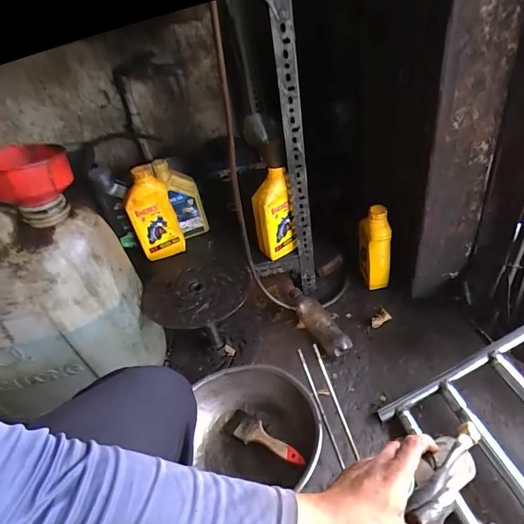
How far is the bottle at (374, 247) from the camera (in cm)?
93.9
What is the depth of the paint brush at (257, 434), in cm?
68.3
